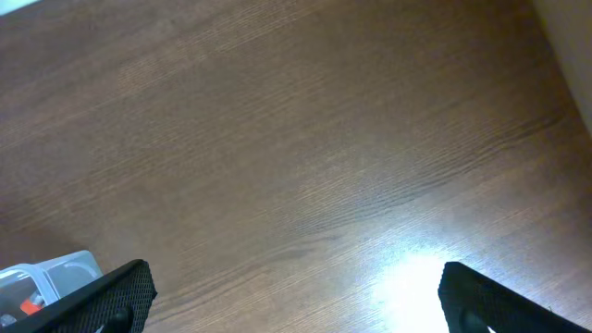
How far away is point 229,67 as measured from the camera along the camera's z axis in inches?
14.85

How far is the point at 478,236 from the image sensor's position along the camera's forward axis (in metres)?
0.395

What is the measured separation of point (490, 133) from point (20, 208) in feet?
1.971

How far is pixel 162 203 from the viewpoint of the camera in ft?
1.209

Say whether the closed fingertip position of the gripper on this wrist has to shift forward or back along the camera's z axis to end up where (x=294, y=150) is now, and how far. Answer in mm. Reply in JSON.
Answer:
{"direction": "forward", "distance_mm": 286}

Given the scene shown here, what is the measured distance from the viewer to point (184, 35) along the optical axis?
1.228 feet

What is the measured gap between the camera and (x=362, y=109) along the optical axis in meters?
0.387

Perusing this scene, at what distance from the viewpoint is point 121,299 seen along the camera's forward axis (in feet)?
0.258

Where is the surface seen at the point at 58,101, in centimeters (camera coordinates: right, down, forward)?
(-28.6, -7.8, 36.3)

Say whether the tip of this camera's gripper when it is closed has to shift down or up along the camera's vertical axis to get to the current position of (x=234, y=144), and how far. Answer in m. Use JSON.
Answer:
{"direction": "up", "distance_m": 0.061}

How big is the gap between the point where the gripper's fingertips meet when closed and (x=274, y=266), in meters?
0.297

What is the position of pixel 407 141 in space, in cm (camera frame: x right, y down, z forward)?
(14.9, -3.2, 39.0)

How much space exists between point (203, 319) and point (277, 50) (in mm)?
350

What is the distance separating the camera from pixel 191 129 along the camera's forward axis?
14.67 inches

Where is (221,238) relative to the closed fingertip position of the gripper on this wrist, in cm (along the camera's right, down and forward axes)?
(-8.9, 5.6, 27.8)

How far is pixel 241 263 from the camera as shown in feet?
1.226

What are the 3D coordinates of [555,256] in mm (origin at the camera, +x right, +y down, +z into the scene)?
(354, 123, 401)

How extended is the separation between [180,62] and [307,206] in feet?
0.789

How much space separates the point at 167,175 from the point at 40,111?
0.172 metres

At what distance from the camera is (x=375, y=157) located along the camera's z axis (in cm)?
38.7

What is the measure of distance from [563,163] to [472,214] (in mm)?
148

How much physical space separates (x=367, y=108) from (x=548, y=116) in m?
0.251
